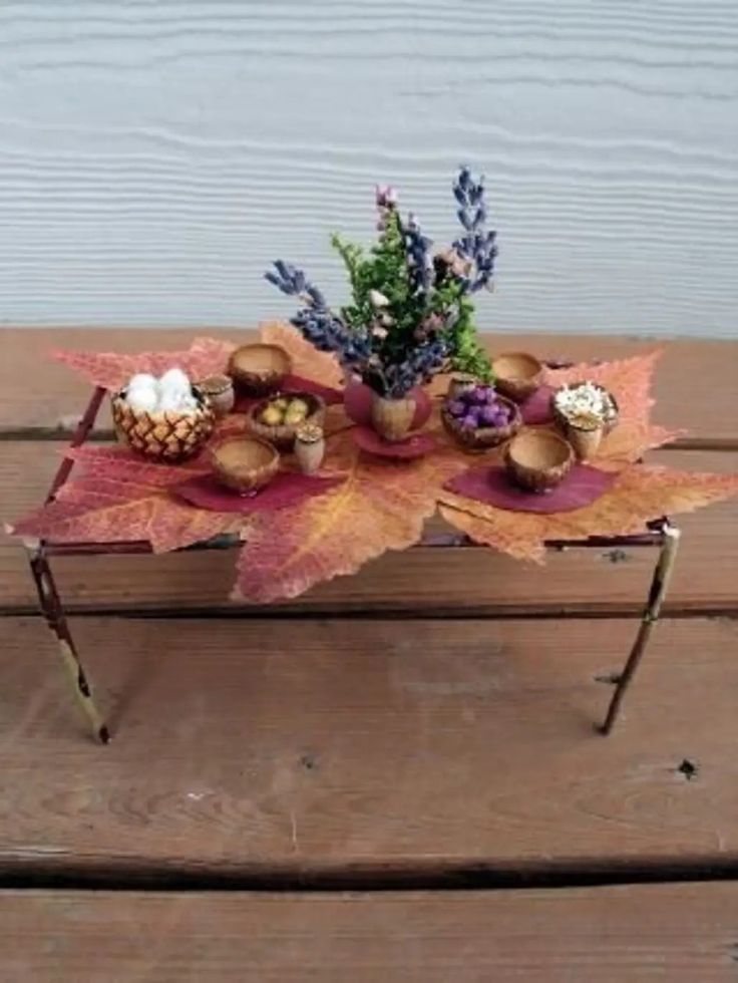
- how far between the red leaf placemat at (262, 498) and the pinecone basket at (163, 429)
- Approximately 3.7cm.
- What distance is there between the flower arrangement at (403, 297) and the lavender sprig at (474, 230)?
- Looks like 2.9cm.
- Estimate the camera's range to the flower arrangement.
- That's 58.0cm.
- What's the z-distance of the twig table frame from the camera?
- 58.5cm from the camera.
- Any idea how far the twig table frame at (80, 678) is from the wooden bowl with nut at (284, 417)?
- Around 10.2cm, point to point.
- Need the farther of the surface at (29, 444) and the wooden bowl with nut at (284, 417) from the camera.
- The surface at (29, 444) lies farther out.
- The red leaf placemat at (262, 498) is how far from the camera?
- Maybe 57.8cm.
- Which is farther from the spot the photo was taken from, the surface at (674, 410) or the surface at (59, 733)?
- The surface at (674, 410) is deeper.
